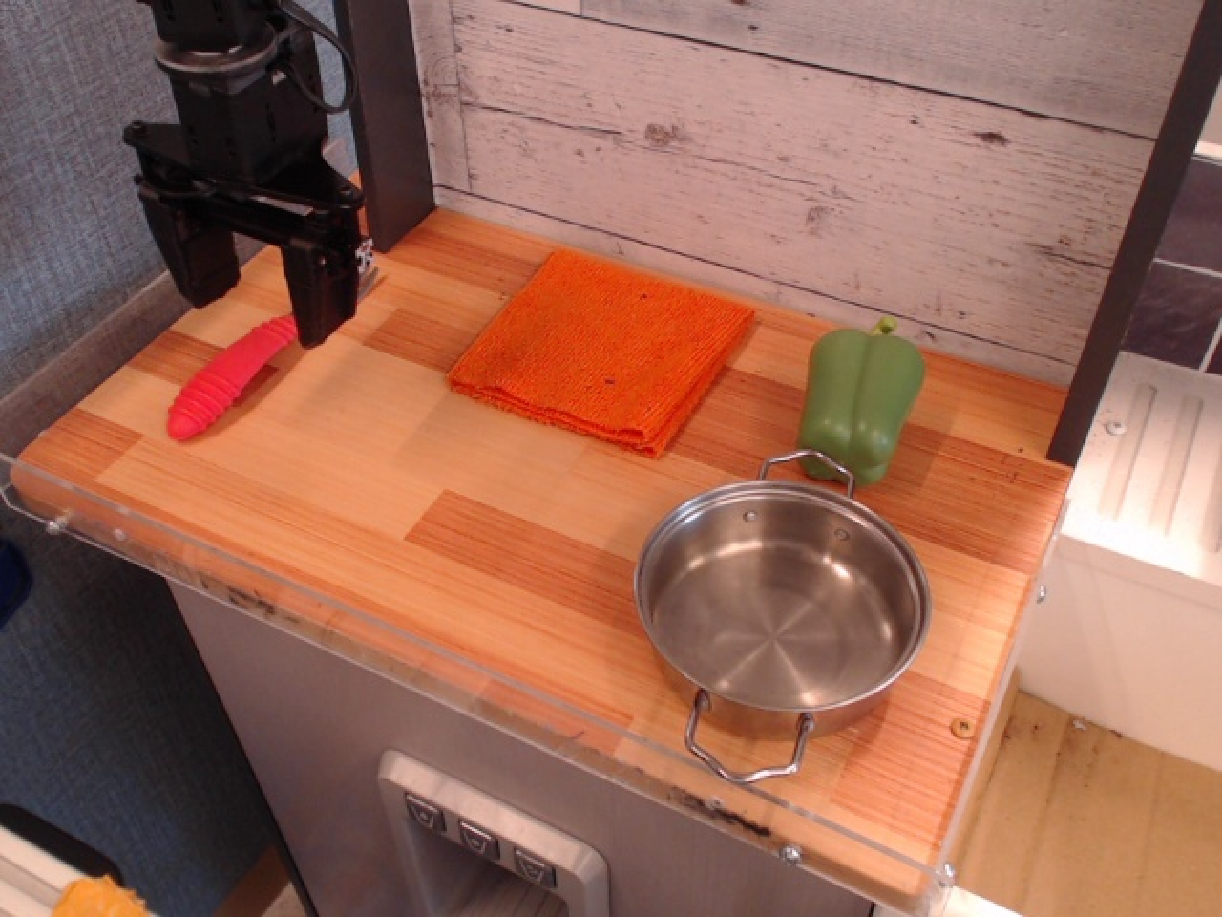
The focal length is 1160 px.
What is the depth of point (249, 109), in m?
0.390
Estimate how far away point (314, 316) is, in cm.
43.1
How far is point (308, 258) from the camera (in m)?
0.411
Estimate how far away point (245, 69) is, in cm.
37.6
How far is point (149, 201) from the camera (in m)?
0.430
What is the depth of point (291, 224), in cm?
42.2
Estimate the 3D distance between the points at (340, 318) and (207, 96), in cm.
9.8
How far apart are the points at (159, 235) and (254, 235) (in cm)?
4.0
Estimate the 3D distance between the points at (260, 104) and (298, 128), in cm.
2.4
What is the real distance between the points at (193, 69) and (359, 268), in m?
0.085
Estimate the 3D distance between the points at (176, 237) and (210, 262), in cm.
2.4
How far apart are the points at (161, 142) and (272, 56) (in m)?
0.069
